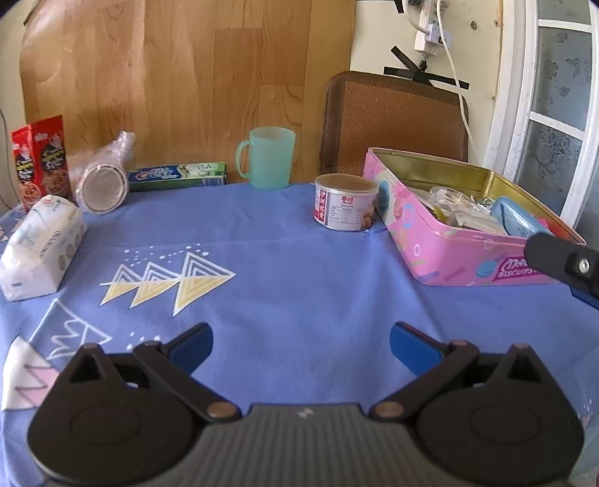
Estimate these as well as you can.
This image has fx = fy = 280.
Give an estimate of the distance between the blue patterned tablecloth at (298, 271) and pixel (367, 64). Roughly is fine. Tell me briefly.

About 17 inches apart.

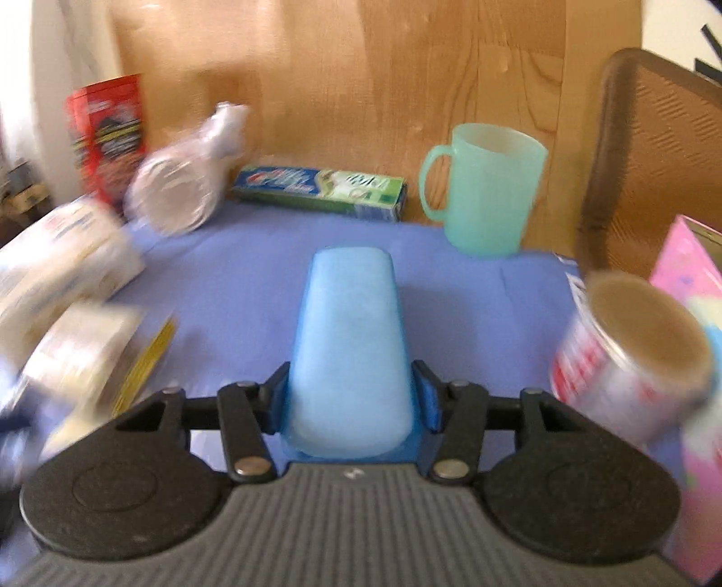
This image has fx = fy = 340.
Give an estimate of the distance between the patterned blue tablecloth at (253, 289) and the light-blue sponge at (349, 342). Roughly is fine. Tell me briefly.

About 5 inches apart.

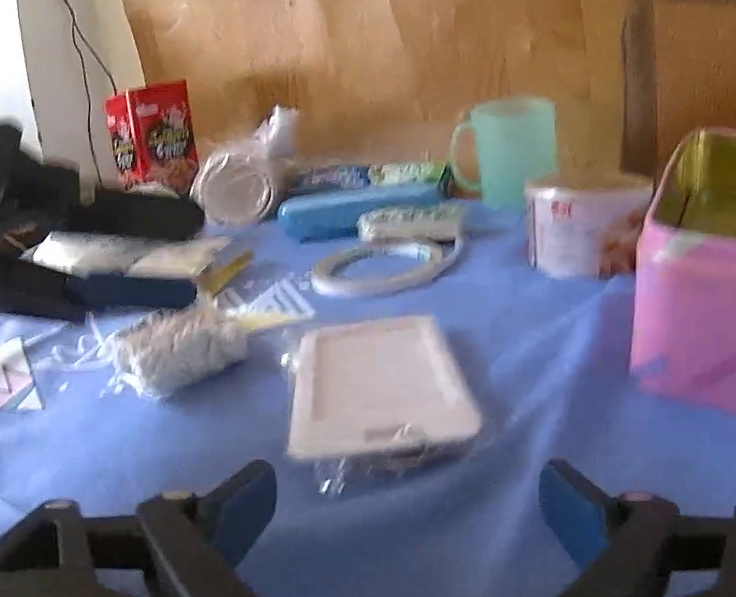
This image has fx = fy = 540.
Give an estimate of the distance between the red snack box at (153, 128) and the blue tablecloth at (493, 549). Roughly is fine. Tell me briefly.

About 23 inches apart.

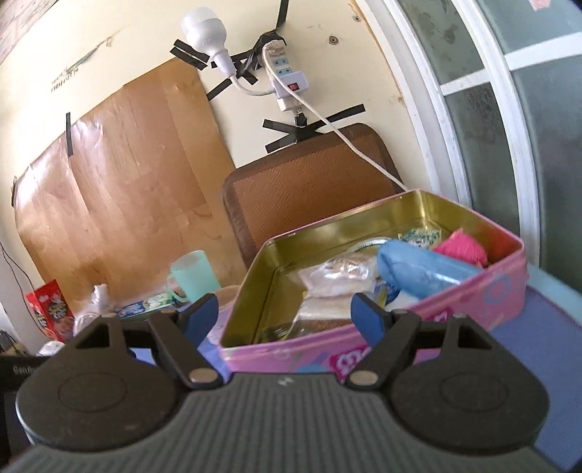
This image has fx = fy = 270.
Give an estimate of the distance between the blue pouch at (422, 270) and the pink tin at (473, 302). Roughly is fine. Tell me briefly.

About 3 inches apart.

